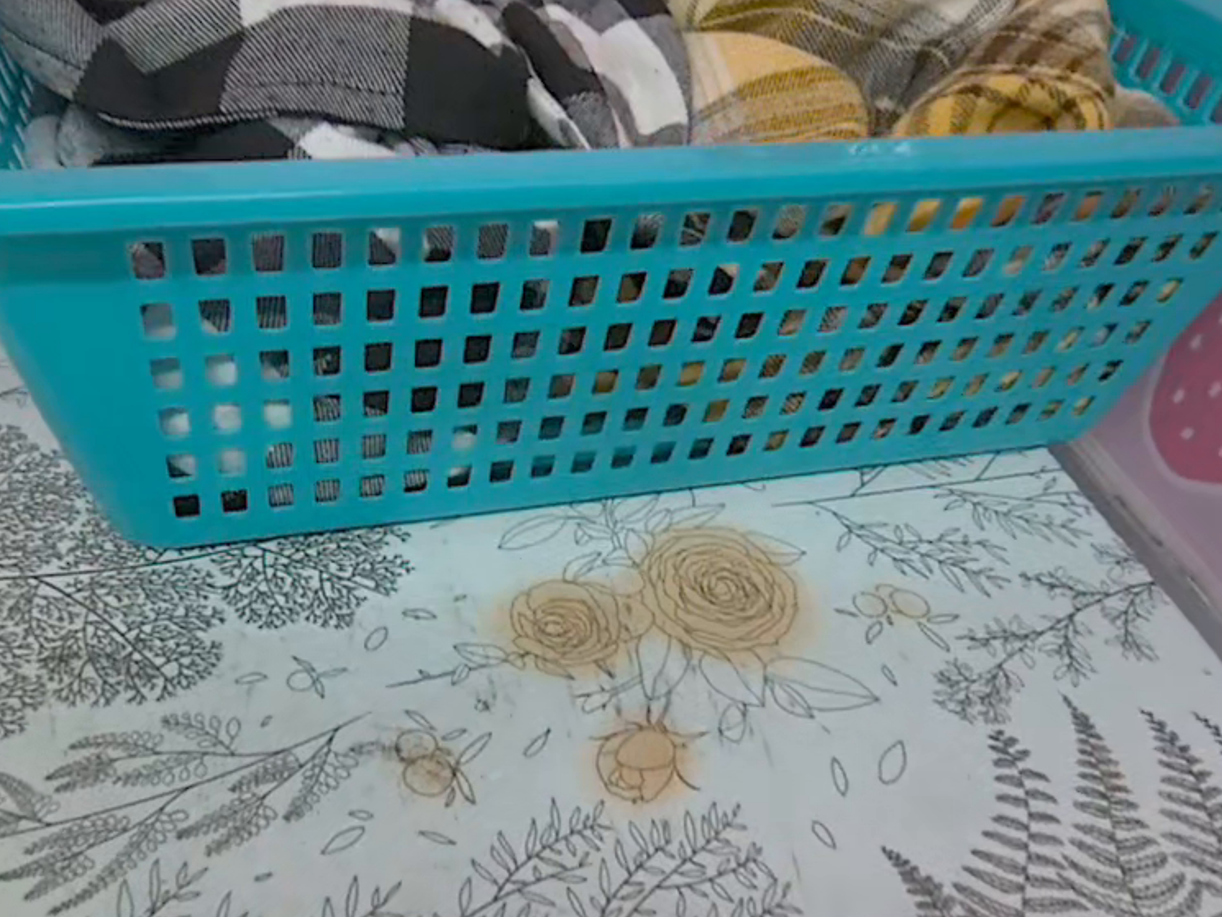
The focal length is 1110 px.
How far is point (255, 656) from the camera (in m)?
0.25
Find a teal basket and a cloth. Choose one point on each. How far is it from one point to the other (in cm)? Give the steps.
Teal basket: pixel (396, 338), depth ≈ 22.5 cm
Cloth: pixel (199, 51), depth ≈ 24.3 cm
Gap across the image ≈ 7.6 cm
Depth gap = 24.3 - 22.5 = 1.8 cm
Straight-line distance = √(gap across the image² + depth gap²) = √(7.6² + 1.8²) = 7.8 cm
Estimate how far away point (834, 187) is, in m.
0.21
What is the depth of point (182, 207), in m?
0.18
